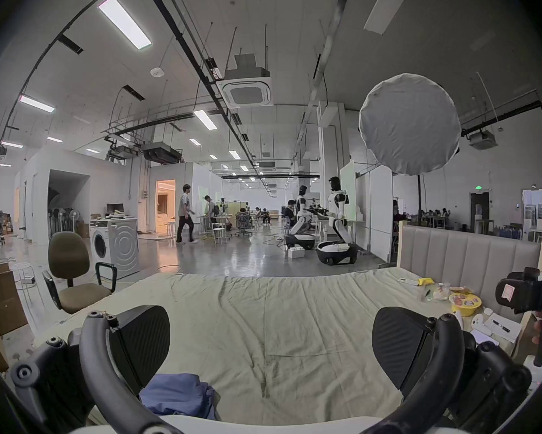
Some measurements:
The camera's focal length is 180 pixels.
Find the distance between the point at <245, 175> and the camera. 7.60 metres
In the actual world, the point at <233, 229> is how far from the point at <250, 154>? 3.59 metres
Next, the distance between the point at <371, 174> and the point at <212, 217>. 5.18 metres
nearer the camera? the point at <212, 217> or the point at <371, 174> The point at <371, 174>
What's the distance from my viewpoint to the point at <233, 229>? 6.75 metres
